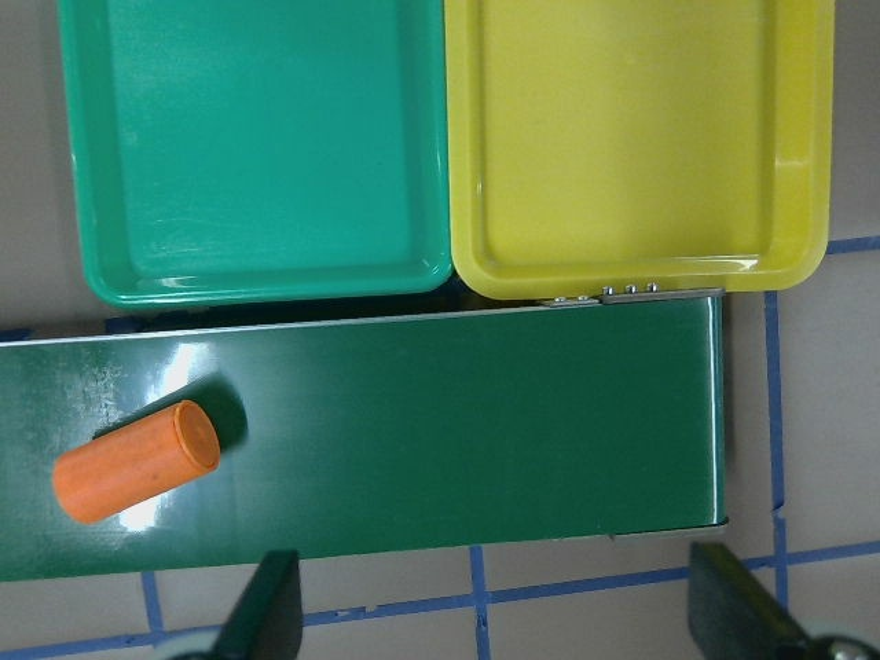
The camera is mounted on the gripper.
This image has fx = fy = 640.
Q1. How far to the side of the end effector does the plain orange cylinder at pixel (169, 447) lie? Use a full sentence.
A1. The lateral offset of the plain orange cylinder at pixel (169, 447) from the gripper fingertips is 17.2 cm left.

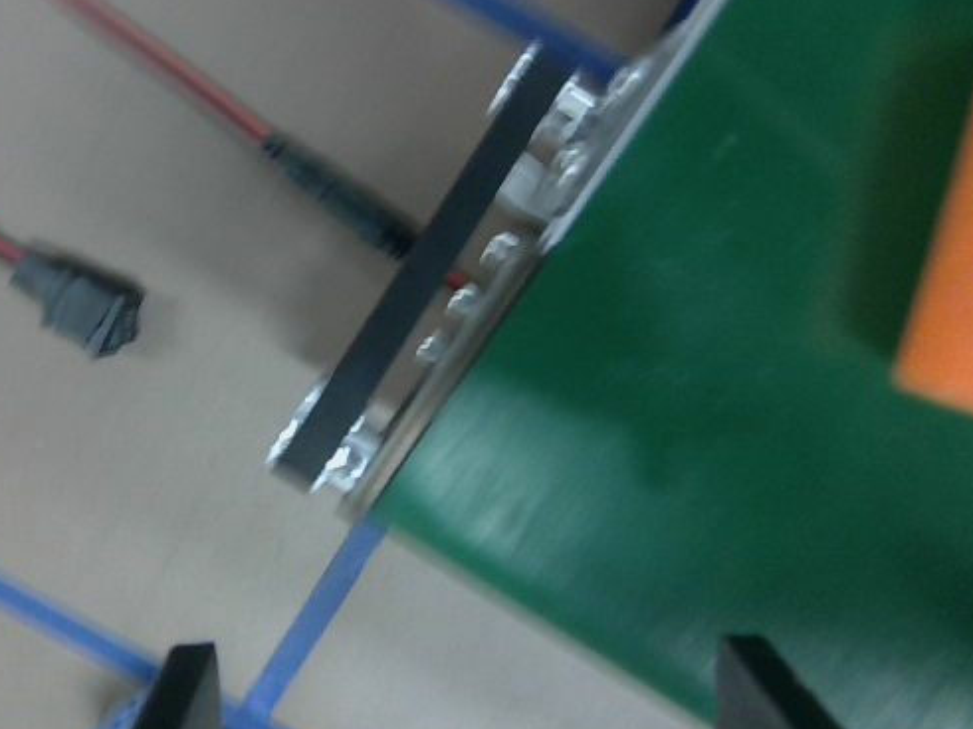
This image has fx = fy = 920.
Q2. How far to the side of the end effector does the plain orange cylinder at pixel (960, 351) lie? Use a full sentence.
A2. The lateral offset of the plain orange cylinder at pixel (960, 351) from the gripper fingertips is 10.9 cm right.

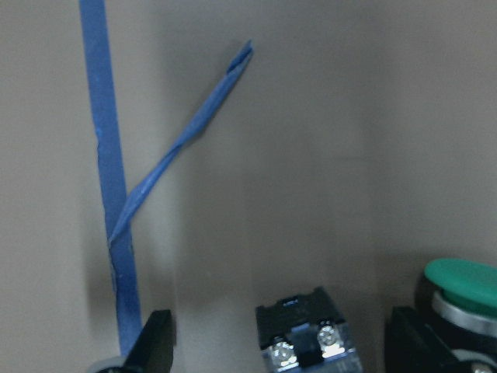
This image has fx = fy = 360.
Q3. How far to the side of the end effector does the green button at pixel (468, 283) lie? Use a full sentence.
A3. The lateral offset of the green button at pixel (468, 283) from the gripper fingertips is 6.9 cm right.

